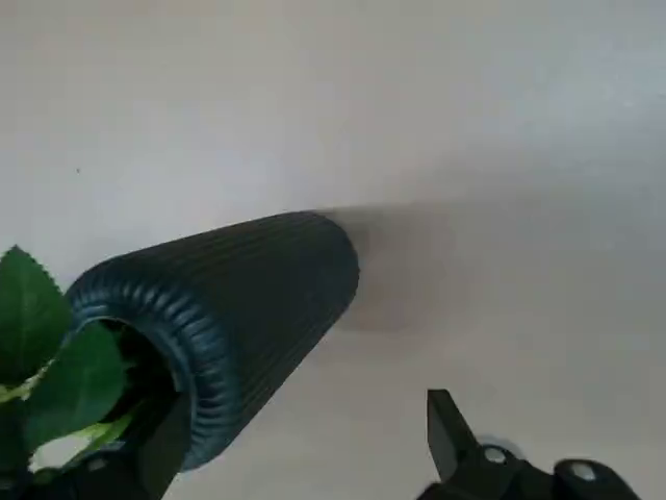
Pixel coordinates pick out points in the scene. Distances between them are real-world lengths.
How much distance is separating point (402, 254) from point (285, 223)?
97mm

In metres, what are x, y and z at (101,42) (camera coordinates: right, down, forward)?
(-0.204, -0.184, 0.351)

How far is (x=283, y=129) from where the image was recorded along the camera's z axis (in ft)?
1.039

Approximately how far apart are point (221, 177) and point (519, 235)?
0.785ft

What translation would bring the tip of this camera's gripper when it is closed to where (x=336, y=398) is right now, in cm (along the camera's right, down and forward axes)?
(1.0, 7.3, 19.4)

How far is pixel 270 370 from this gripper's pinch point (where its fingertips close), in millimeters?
27

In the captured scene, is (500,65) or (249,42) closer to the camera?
(500,65)

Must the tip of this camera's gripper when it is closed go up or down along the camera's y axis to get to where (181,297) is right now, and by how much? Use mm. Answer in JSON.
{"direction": "up", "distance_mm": 38}

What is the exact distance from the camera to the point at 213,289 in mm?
161

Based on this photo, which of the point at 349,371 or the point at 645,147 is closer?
the point at 645,147

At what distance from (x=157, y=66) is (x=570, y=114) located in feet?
1.051

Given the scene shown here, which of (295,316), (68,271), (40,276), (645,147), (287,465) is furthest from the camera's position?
(68,271)

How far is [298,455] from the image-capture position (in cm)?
37.3

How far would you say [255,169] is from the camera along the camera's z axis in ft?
1.083

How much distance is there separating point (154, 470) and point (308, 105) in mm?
262

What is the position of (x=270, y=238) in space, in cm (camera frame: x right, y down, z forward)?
(-3.6, -0.8, 22.5)

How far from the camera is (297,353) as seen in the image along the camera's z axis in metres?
0.204

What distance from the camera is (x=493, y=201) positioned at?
0.923 ft

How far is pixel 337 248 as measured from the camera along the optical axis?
286 mm

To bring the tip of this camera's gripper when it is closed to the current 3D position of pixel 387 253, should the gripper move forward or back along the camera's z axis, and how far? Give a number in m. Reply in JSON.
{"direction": "forward", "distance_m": 0.155}

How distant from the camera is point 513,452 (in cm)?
31.1

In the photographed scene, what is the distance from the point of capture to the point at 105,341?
0.451ft

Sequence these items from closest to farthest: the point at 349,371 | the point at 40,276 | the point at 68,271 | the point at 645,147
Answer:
the point at 40,276 < the point at 645,147 < the point at 349,371 < the point at 68,271

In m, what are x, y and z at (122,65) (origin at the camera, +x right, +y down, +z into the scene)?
(-0.185, -0.163, 0.349)

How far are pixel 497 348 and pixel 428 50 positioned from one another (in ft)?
0.720

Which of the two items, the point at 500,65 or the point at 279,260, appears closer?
the point at 279,260

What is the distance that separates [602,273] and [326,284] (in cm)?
18.7
